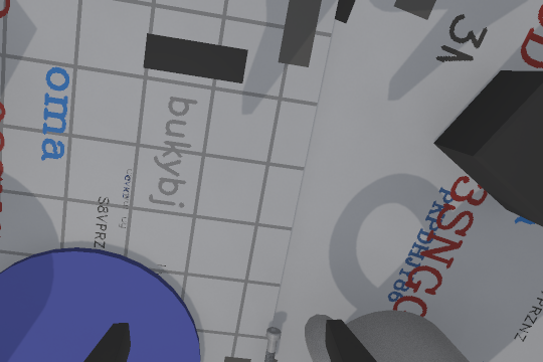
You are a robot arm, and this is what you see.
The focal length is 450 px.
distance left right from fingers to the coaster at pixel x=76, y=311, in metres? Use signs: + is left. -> +0.061
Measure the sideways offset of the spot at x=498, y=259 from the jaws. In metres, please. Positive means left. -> -0.118
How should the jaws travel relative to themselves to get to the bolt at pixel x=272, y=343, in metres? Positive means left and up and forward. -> (-0.020, -0.053, +0.065)
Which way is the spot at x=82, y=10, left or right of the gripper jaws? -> left
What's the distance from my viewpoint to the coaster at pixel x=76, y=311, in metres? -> 0.184
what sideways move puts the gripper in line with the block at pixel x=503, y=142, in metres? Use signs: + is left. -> -0.093
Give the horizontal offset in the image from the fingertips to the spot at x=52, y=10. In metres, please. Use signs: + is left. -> +0.061
